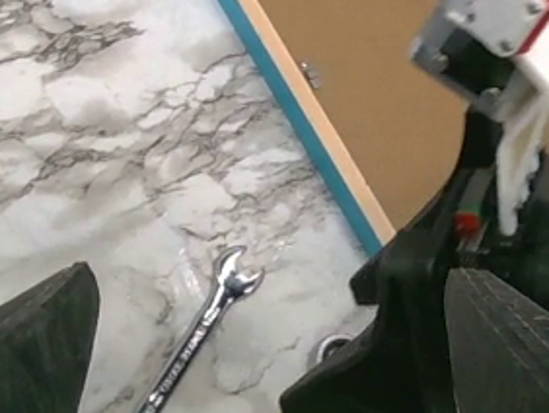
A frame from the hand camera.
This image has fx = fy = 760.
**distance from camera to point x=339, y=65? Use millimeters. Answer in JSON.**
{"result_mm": 523}

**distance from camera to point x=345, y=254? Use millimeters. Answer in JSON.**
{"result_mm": 486}

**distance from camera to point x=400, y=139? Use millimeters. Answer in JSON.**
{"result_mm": 523}

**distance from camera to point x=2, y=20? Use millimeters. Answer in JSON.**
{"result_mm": 456}

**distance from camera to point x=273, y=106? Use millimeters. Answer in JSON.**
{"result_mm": 505}

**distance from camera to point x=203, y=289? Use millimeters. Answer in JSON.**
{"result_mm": 444}

